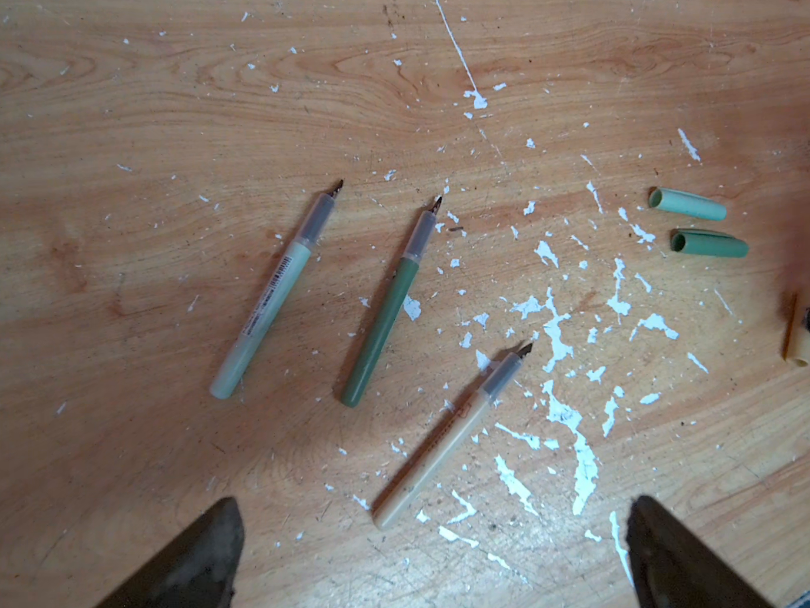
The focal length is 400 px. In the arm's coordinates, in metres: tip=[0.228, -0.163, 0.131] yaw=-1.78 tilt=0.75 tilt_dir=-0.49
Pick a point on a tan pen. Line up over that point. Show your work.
Tan pen: at (445, 441)
Where the gripper would land: (370, 455)
Offset right in the picture ≈ 0.037 m
Offset up in the picture ≈ 0.007 m
Picture right, in the arm's axes = (cos(yaw), sin(yaw)) = (cos(-1.78), sin(-1.78)) = (-0.208, -0.978)
Picture up, in the arm's axes = (-sin(yaw), cos(yaw)) = (0.978, -0.208)
Move = offset right * picture right + offset up * picture up = 0.037 * (-0.208, -0.978) + 0.007 * (0.978, -0.208) = (-0.001, -0.038) m
Goal = tip + move = (0.228, -0.163) + (-0.001, -0.038) = (0.227, -0.201) m
Distance to move = sqrt((-0.001)^2 + (-0.038)^2) = 0.038 m
Lined up before the move (within 0.02 m)? 0.038 >= 0.02, so no
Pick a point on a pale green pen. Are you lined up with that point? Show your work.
Pale green pen: at (296, 256)
Where the gripper would land: (370, 455)
Offset right in the picture ≈ -0.042 m
Offset up in the picture ≈ 0.094 m
Picture right, in the arm's axes = (cos(yaw), sin(yaw)) = (cos(-1.78), sin(-1.78)) = (-0.208, -0.978)
Picture up, in the arm's axes = (-sin(yaw), cos(yaw)) = (0.978, -0.208)
Move = offset right * picture right + offset up * picture up = -0.042 * (-0.208, -0.978) + 0.094 * (0.978, -0.208) = (0.101, 0.022) m
Goal = tip + move = (0.228, -0.163) + (0.101, 0.022) = (0.329, -0.141) m
Distance to move = sqrt(0.101^2 + 0.022^2) = 0.103 m
Lined up (within 0.02 m)? 0.103 >= 0.02, so no
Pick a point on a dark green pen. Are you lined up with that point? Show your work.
Dark green pen: at (409, 262)
Where the gripper would land: (370, 455)
Offset right in the picture ≈ 0.017 m
Offset up in the picture ≈ 0.097 m
Picture right, in the arm's axes = (cos(yaw), sin(yaw)) = (cos(-1.78), sin(-1.78)) = (-0.208, -0.978)
Picture up, in the arm's axes = (-sin(yaw), cos(yaw)) = (0.978, -0.208)
Move = offset right * picture right + offset up * picture up = 0.017 * (-0.208, -0.978) + 0.097 * (0.978, -0.208) = (0.091, -0.037) m
Goal = tip + move = (0.228, -0.163) + (0.091, -0.037) = (0.319, -0.200) m
Distance to move = sqrt(0.091^2 + (-0.037)^2) = 0.098 m
Lined up (within 0.02 m)? 0.098 >= 0.02, so no
